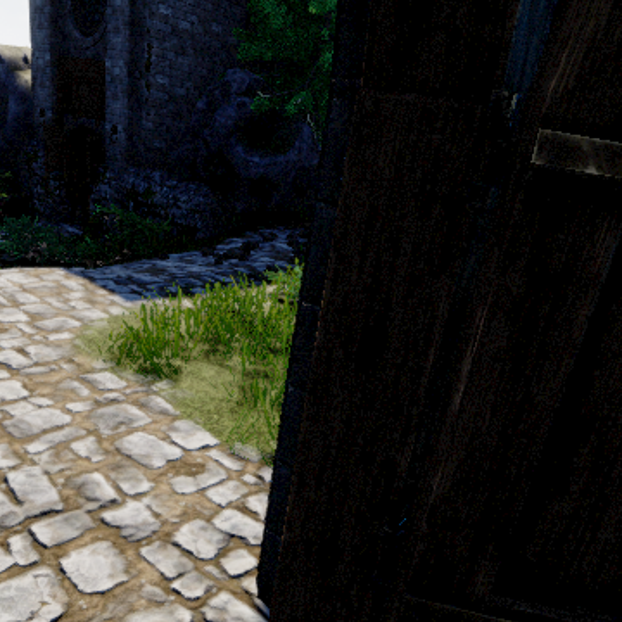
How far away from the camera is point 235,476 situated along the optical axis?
3444 mm

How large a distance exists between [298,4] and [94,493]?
14.0 metres

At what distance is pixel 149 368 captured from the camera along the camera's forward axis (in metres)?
4.85

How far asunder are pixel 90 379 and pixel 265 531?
2618 mm

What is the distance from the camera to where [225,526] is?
2969 millimetres

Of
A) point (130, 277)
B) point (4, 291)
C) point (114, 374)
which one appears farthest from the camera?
point (130, 277)

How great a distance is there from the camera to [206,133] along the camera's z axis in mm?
12349

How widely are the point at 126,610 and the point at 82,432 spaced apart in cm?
161

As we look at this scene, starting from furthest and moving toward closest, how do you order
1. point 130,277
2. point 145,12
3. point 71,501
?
point 145,12
point 130,277
point 71,501

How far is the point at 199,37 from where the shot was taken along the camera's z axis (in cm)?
1513

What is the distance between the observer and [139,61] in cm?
1449

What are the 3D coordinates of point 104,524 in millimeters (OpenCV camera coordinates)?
(-1099, 1151, 2847)

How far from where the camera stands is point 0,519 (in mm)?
2782

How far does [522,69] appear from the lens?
1.40 metres

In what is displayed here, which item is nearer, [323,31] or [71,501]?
[71,501]

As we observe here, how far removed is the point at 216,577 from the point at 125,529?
59cm

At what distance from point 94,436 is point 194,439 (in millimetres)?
655

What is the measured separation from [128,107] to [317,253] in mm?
14401

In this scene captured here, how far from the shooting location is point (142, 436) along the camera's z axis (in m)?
3.75

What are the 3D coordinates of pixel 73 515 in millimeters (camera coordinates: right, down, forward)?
(-1277, 1117, 2884)

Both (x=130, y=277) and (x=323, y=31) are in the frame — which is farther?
(x=323, y=31)

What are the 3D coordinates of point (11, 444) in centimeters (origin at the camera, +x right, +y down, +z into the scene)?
(-188, 86, 343)

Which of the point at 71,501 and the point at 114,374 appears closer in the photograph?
the point at 71,501
